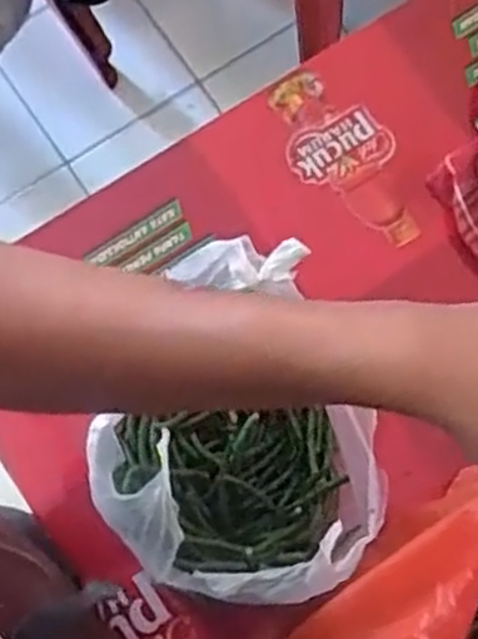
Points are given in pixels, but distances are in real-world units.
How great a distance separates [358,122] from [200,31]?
1254 mm

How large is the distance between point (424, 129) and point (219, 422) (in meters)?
0.365

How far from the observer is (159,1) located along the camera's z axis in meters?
1.931

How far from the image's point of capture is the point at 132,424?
66.7 centimetres

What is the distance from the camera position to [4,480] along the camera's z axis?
724mm

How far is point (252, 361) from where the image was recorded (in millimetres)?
297

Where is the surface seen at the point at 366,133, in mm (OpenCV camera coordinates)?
(123, -175, 836)

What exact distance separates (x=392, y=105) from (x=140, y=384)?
0.610m

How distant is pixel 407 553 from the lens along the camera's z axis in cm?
44.4

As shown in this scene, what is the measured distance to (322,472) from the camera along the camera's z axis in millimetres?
686

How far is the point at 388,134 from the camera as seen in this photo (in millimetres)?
836

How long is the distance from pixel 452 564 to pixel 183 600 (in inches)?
14.10

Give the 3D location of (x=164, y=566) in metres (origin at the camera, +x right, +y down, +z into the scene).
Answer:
(-0.054, 0.179, 0.602)

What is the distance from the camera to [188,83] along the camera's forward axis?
1.722m

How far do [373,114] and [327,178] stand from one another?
0.080m

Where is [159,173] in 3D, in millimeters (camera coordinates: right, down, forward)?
(-73, -134, 826)

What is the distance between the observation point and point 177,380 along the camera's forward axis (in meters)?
0.311
